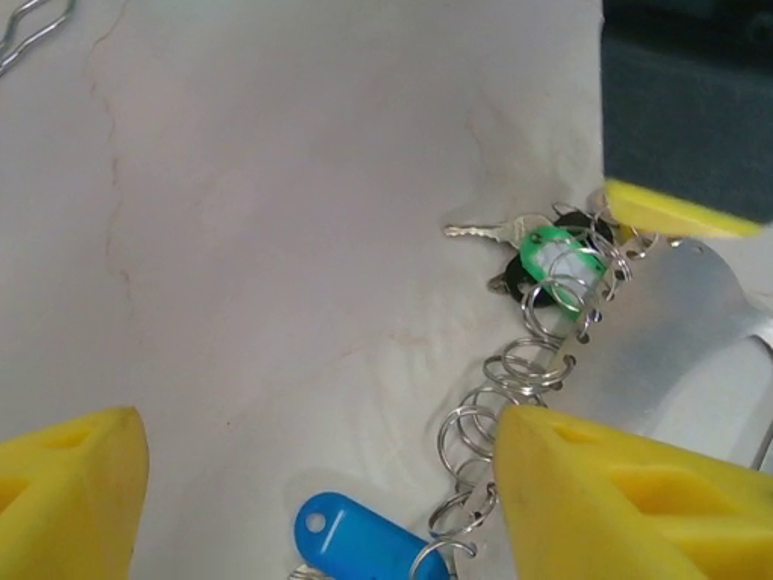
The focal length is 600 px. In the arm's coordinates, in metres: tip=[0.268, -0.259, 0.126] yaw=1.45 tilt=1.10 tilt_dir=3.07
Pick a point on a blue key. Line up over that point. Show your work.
Blue key: at (354, 542)
Going straight down, the gripper lands at: (357, 544)
Gap right in the picture ~ 0.000 m
Gap up in the picture ~ 0.001 m
Picture right, in the arm's axes = (cos(yaw), sin(yaw)) = (cos(1.45), sin(1.45)) = (0.121, 0.993)
Picture up, in the arm's axes = (-sin(yaw), cos(yaw)) = (-0.993, 0.121)
Move = gap right * picture right + gap up * picture up = 0.000 * (0.121, 0.993) + 0.001 * (-0.993, 0.121) = (-0.001, 0.000) m
Target = tip + move = (0.268, -0.259) + (-0.001, 0.000) = (0.267, -0.259) m
Length of the move = sqrt((-0.001)**2 + 0.000**2) = 0.001 m
Already lined up (within 0.02 m)? 0.001 < 0.02, so yes
